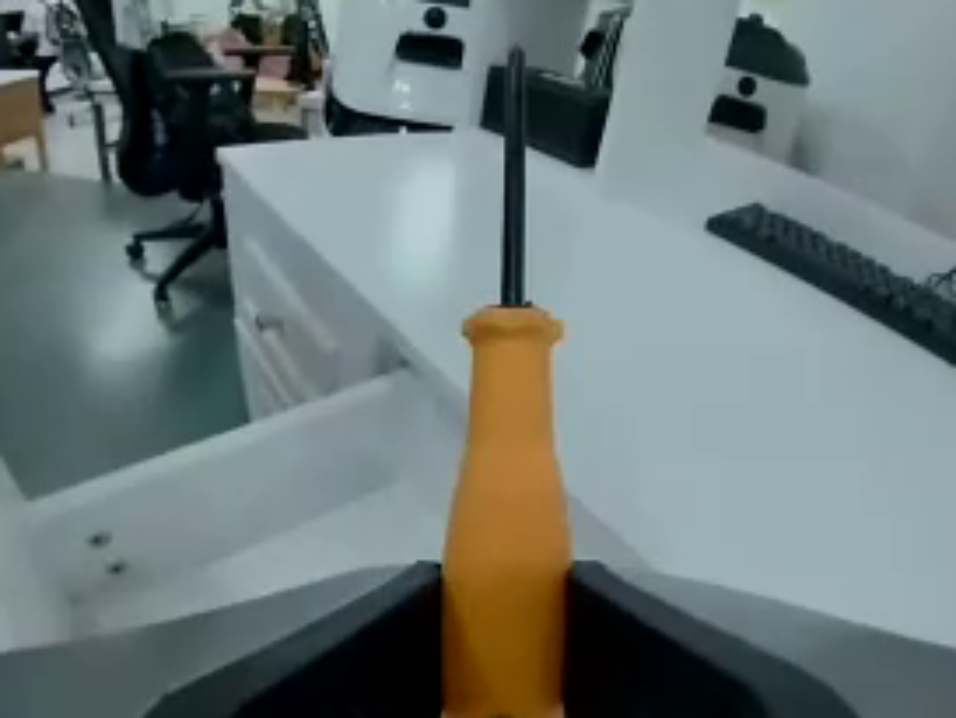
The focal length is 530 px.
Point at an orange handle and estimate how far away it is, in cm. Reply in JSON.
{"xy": [506, 562], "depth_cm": 9.8}
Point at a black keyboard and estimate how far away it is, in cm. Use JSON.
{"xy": [950, 330], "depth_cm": 45.7}
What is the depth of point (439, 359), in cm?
30.6
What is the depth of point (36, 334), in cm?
126.9
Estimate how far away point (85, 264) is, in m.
1.616
